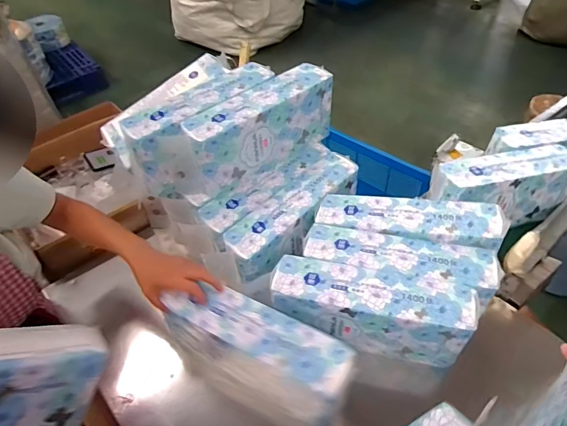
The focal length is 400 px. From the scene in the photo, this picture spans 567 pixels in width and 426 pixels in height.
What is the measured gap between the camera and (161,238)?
101.9 centimetres

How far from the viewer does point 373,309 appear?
0.688m

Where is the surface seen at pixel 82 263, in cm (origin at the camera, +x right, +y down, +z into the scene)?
(-46.9, 11.8, 94.0)

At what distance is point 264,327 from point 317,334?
0.289 ft

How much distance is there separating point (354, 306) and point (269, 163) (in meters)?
0.382

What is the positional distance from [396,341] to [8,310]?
0.665 meters

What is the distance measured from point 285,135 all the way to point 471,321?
52.4cm

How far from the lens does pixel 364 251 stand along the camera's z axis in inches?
30.04

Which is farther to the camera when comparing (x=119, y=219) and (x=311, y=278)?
(x=119, y=219)

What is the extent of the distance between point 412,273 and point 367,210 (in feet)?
0.532

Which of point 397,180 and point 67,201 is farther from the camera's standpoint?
point 397,180

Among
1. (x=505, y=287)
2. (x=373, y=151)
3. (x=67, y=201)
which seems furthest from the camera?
(x=373, y=151)

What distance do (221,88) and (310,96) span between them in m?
0.197

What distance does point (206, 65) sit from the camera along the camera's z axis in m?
1.071

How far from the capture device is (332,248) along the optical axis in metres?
0.775

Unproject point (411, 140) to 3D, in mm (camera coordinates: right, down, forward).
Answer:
(847, -474, 2640)

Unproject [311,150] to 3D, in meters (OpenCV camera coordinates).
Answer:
(0.068, -0.153, 0.979)

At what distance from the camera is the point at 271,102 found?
84.4cm

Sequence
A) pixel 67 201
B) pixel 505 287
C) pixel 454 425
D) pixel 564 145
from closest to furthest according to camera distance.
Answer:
pixel 454 425 < pixel 67 201 < pixel 505 287 < pixel 564 145

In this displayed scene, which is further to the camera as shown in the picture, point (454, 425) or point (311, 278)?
point (311, 278)

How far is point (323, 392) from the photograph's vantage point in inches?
23.89

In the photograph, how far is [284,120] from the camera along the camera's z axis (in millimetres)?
872

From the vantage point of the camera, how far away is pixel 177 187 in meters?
0.889
